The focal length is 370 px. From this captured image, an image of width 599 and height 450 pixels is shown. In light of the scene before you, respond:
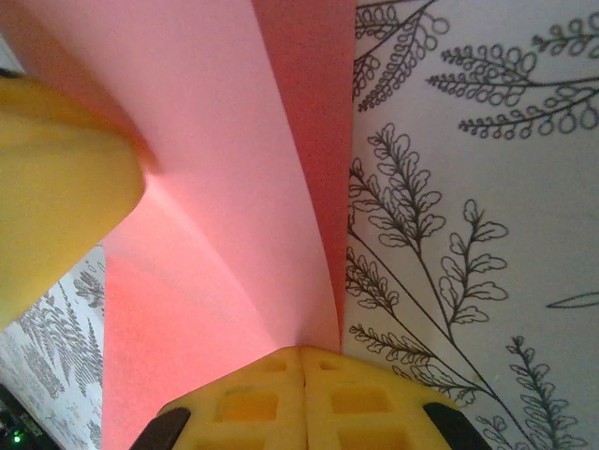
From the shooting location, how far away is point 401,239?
0.064 m

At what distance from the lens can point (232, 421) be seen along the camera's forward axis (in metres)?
0.065

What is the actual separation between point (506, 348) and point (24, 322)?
1.010ft

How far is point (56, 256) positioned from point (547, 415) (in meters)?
0.093

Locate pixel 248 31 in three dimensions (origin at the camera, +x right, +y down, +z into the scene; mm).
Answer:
(-9, -31, 58)

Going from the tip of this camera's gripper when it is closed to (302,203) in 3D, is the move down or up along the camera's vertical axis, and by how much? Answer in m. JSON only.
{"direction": "up", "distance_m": 0.040}

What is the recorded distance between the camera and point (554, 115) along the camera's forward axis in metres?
0.046

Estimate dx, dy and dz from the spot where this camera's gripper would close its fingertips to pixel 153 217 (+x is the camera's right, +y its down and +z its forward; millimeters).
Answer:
(-40, -38, 3)

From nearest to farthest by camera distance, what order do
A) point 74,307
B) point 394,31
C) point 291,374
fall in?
1. point 394,31
2. point 291,374
3. point 74,307

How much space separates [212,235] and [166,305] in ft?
0.145

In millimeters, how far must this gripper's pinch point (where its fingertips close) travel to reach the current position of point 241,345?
20

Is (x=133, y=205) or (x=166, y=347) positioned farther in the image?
(x=166, y=347)

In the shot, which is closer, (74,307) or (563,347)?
(563,347)

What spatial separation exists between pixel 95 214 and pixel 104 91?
0.031 metres

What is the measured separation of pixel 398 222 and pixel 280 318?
0.128ft

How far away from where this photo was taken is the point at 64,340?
215 mm

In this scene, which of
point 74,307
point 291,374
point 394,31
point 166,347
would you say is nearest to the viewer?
point 394,31

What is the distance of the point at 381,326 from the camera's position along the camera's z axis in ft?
0.243

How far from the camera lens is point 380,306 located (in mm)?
72

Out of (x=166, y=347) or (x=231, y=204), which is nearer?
(x=231, y=204)

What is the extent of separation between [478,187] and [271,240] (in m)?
0.041

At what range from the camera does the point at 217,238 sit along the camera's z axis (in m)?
0.086

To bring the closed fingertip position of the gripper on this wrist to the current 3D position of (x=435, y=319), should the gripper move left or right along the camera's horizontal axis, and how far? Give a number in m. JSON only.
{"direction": "right", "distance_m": 0.023}

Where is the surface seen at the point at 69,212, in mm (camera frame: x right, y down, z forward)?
(-44, -2, 69)

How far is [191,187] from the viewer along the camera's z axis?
0.083m

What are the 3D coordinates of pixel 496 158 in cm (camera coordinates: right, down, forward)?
(2.8, -0.9, 5.1)

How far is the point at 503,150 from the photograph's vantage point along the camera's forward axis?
5.1 centimetres
